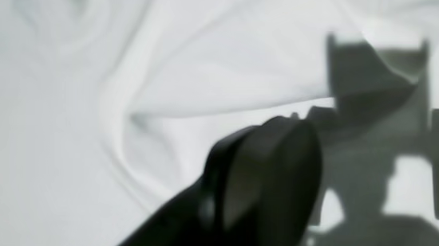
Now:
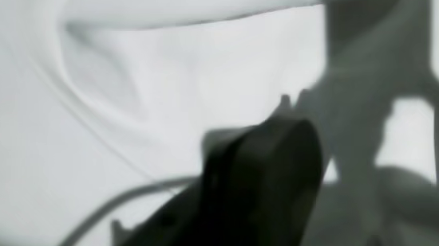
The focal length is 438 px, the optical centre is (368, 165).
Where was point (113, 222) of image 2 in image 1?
out of view
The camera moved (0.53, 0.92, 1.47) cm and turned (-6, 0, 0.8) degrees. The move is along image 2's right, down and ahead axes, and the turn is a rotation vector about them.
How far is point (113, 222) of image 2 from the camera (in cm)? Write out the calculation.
In image 1: out of view, so can't triangulate
Depth ≈ 14.5 cm
